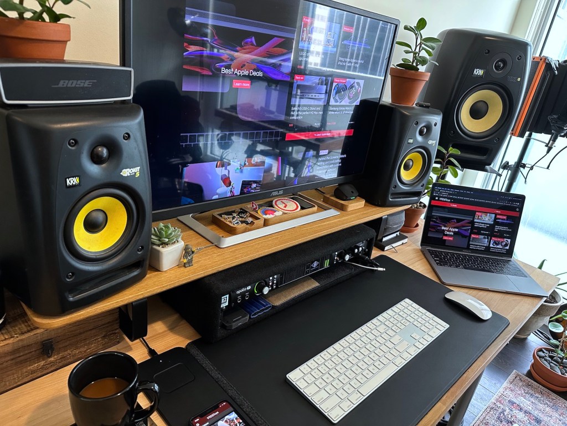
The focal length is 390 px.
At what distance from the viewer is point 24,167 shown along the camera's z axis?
20.0 inches

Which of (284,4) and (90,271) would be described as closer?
(90,271)

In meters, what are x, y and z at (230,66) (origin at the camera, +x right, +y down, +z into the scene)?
(-0.11, -0.31, 0.82)

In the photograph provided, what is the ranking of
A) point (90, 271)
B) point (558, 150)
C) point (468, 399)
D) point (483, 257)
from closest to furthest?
point (90, 271) → point (468, 399) → point (483, 257) → point (558, 150)

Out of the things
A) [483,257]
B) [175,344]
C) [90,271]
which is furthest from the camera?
[483,257]

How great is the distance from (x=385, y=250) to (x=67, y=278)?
1.04 metres

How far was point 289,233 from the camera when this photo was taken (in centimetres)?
100

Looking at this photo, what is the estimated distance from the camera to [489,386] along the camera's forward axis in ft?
5.66

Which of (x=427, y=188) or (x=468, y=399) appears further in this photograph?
(x=427, y=188)

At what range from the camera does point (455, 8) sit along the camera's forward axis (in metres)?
1.71

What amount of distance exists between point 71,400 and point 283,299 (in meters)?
0.52

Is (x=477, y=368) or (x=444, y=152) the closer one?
(x=477, y=368)

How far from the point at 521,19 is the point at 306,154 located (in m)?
1.80

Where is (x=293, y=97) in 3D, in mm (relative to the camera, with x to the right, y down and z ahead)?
(24, -288, 981)

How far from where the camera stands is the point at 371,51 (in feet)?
3.70

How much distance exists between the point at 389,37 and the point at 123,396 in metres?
1.13

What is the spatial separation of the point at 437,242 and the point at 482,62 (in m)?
0.65

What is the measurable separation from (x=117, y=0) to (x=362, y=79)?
0.66m

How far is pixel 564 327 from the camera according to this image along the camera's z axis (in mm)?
1740

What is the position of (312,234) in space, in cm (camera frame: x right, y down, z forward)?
(8, 6, 102)

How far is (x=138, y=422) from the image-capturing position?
633 millimetres

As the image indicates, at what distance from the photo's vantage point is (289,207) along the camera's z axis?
110 cm

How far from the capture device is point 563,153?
7.32ft
